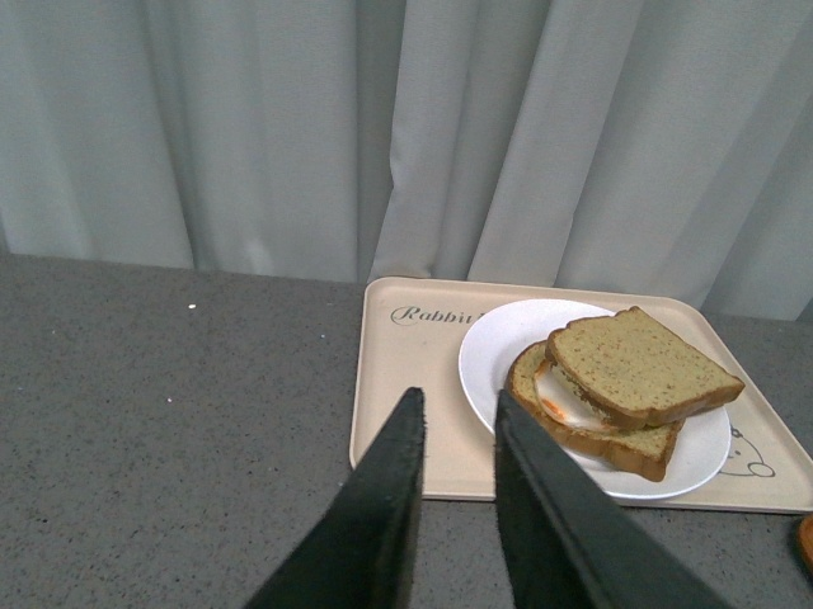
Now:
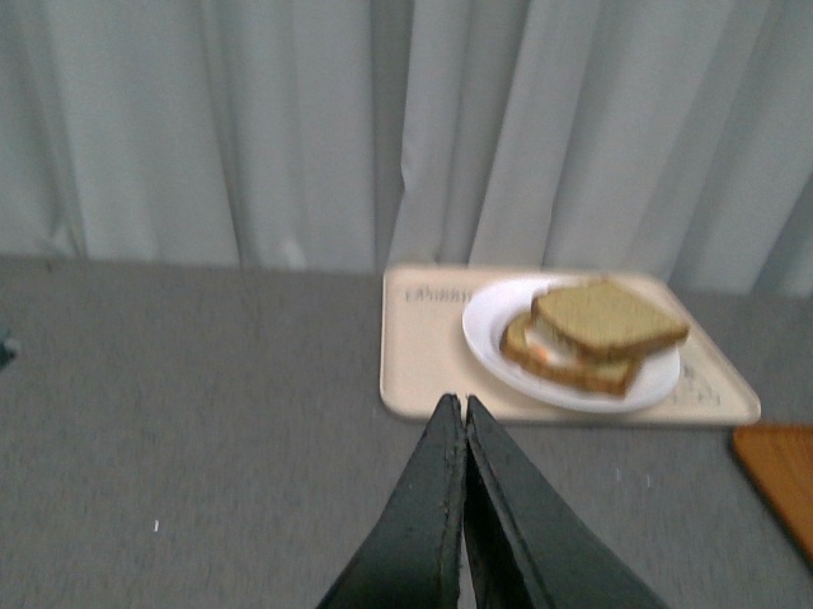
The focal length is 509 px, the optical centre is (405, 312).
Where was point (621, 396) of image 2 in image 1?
[659, 475]
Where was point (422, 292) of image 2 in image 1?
[411, 314]
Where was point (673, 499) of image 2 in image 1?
out of view
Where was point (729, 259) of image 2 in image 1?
[774, 286]
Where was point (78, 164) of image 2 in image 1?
out of view
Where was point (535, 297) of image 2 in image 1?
[550, 331]
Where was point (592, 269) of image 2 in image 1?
[614, 291]
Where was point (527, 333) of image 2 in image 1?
[540, 380]
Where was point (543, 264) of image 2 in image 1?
[556, 283]
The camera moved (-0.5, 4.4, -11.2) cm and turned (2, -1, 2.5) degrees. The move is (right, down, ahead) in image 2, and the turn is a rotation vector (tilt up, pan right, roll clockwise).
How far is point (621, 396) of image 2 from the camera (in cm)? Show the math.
In image 1: (659, 475)
Lens distortion: small
Without the rotation = (659, 475) rotated by (-2, 1, -2.5) degrees = (681, 485)
Disparity in y = 485 - 396 = 89 px
Pixels from centre = 485 - 312 = 173 px
Depth = (focal length · move down - pixels from centre · move ahead) / disparity = (509 · 4.4 - 173 · (-11.2)) / 89 = (2239.6 - (-1937.6)) / 89 = 4177.2 / 89 = 46.9 cm
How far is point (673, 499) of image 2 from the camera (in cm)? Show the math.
In image 1: out of view, so can't triangulate
Depth ≈ 41.4 cm
